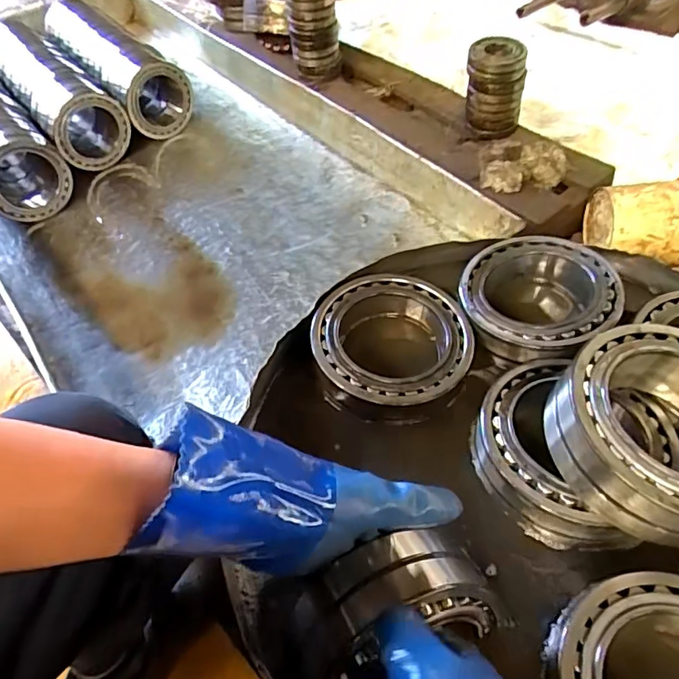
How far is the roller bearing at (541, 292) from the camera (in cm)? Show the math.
Endpoints: (458, 298), (624, 298)
True size: about 18.3 cm
Size in the image = 624 - 458 = 166 px
Focal length: about 520 px
Distance from the camera = focal length * true size / size in the image = 520 * 18.3 / 166 = 57.3 cm
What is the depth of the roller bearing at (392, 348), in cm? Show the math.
Endpoints: (310, 340), (475, 340)
True size: about 17.5 cm
Size in the image = 475 - 310 = 165 px
Distance from the camera = focal length * true size / size in the image = 520 * 17.5 / 165 = 55.2 cm
